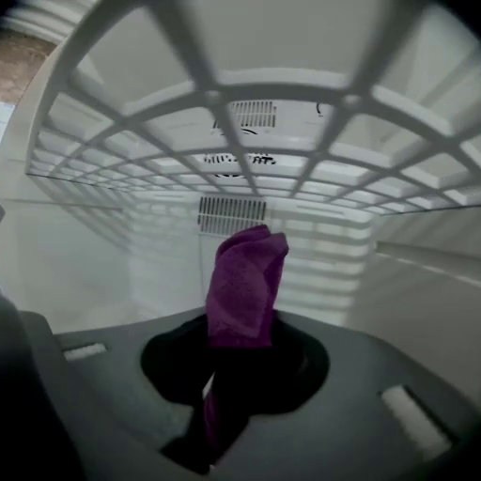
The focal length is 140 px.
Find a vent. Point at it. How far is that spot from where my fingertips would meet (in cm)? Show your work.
Where the fingertips would meet: pixel (229, 304), depth: about 10.7 cm
Vent: pixel (221, 216), depth: about 17.1 cm
Forward = object depth - fingertip depth = 17.1 - 10.7 = 6.4 cm
Right of the fingertips: about -1.4 cm
Down from the fingertips: about -8.0 cm
Straight-line distance = sqrt(forward^2 + right^2 + down^2) = sqrt(6.4^2 + (-1.4)^2 + (-8.0)^2) = 10.3 cm
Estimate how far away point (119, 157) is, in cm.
6.2
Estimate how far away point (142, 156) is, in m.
0.06
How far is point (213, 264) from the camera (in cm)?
17.7
